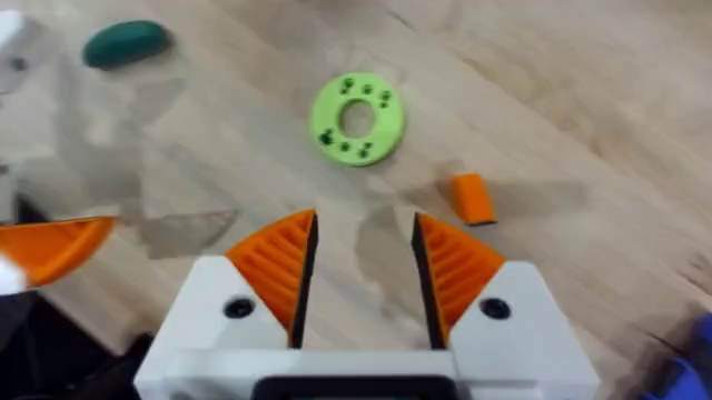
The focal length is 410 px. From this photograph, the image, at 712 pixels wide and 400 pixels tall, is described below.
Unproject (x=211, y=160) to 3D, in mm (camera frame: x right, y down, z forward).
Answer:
(-156, -35, 427)

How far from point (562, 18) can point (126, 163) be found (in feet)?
1.535

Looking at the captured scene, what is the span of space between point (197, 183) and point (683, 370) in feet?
1.625

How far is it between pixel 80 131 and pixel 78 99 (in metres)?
0.035

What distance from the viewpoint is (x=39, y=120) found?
0.448 m

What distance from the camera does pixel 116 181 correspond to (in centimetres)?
44.0

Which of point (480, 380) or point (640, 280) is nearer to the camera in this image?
point (480, 380)

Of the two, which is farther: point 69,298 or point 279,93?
point 69,298

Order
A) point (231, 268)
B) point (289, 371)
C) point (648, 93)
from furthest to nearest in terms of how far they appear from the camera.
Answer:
point (648, 93)
point (231, 268)
point (289, 371)

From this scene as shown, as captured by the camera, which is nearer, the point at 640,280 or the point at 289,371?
the point at 289,371

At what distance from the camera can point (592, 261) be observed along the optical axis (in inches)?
15.49

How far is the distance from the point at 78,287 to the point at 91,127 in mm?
177

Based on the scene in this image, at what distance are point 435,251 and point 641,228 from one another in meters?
0.342

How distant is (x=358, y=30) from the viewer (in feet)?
1.335

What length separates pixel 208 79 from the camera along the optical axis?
0.425 m

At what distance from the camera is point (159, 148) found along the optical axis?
1.421ft

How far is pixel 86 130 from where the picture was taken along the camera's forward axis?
442 mm

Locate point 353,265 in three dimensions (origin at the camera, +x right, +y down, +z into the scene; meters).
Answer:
(-0.008, 0.072, 0.415)

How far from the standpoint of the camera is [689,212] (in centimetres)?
38.3

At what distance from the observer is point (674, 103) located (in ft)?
1.248

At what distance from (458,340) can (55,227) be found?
0.265 meters

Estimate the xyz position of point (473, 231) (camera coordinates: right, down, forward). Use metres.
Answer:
(0.112, 0.037, 0.405)

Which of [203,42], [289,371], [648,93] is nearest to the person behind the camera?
[289,371]
